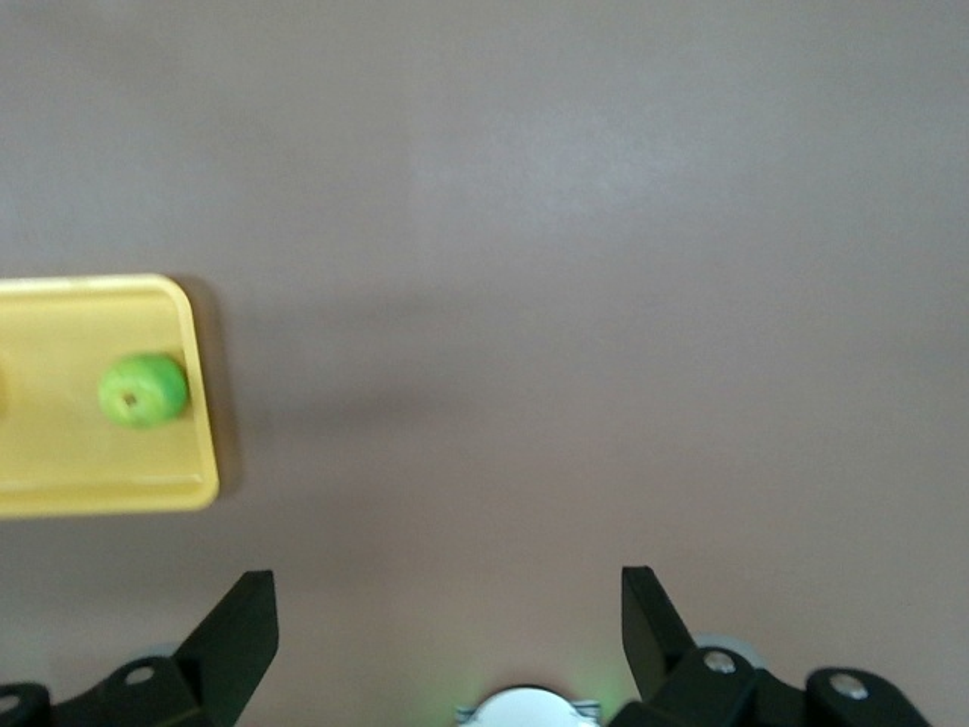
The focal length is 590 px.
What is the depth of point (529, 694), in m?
0.745
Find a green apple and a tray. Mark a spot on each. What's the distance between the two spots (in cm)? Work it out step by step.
Green apple: pixel (143, 393), depth ≈ 59.1 cm
Tray: pixel (68, 462), depth ≈ 68.0 cm
Difference in the image plane ≈ 16.5 cm
Depth difference = 68.0 − 59.1 = 8.9 cm
Straight-line distance = √(difference in the image plane² + depth difference²) = √(16.5² + 8.9²) = 18.7 cm
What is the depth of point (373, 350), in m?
0.652
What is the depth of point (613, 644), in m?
0.744
